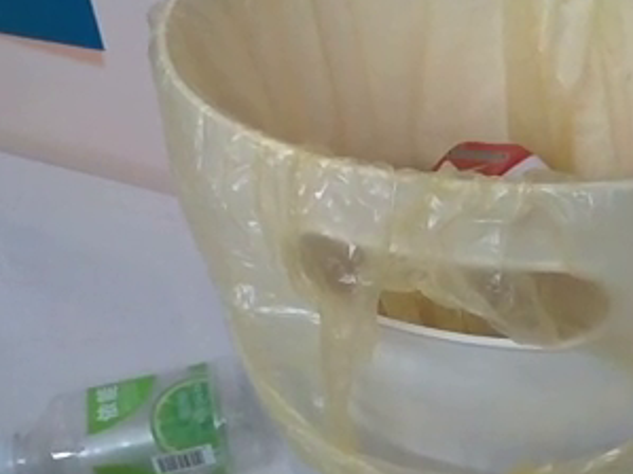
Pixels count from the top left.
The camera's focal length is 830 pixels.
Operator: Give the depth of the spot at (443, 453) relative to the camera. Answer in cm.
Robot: 26.1cm
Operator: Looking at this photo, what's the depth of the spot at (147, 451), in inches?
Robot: 18.1in
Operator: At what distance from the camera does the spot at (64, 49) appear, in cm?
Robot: 71.5cm
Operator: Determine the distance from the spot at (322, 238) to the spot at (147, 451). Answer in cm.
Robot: 28.6cm
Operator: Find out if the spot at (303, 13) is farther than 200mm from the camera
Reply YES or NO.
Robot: YES
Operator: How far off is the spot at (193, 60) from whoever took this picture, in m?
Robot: 0.304m
